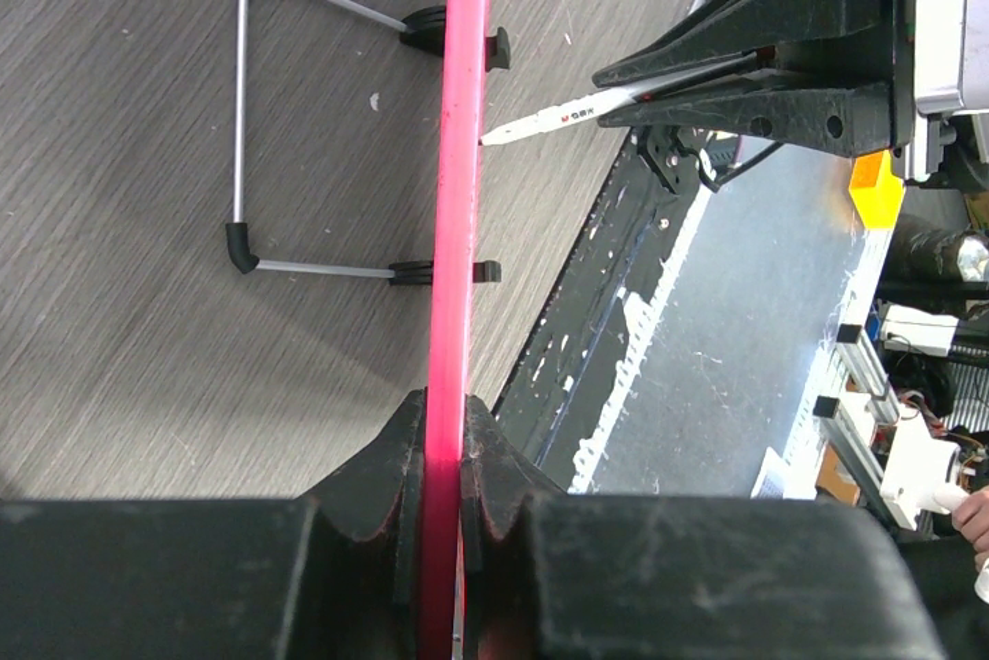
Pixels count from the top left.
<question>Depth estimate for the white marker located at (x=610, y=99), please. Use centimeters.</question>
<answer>roughly 26.0 cm</answer>
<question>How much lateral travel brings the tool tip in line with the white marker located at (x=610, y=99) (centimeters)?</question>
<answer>7.3 cm right</answer>
